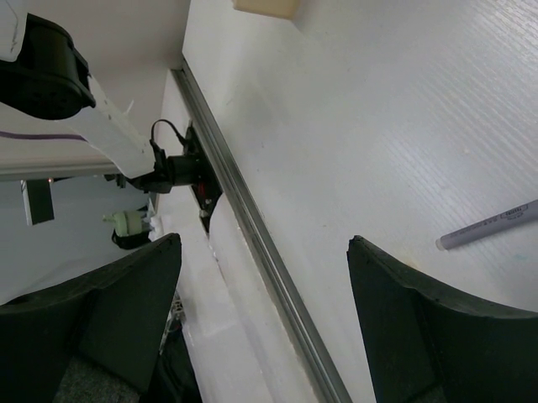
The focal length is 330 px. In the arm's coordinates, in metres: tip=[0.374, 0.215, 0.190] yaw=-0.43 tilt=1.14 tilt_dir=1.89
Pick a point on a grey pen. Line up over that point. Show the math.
Grey pen: pixel (525, 213)
Going straight down, the gripper lands at: (462, 206)
Gap right in the image ≈ 0.042 m
Gap up in the image ≈ 0.002 m
Image right, in the arm's axes = (cos(yaw), sin(yaw)) = (cos(-0.43), sin(-0.43)) = (0.909, -0.417)
Image up, in the arm's axes = (-sin(yaw), cos(yaw)) = (0.417, 0.909)
Move = gap right × image right + gap up × image up = 0.042 × (0.909, -0.417) + 0.002 × (0.417, 0.909) = (0.039, -0.016) m
Target = tip + move = (0.374, 0.215) + (0.039, -0.016) = (0.413, 0.199) m
Length of the move = √(0.039² + (-0.016)²) = 0.042 m
Lined up already (within 0.02 m)? 0.042 ≥ 0.02, so no
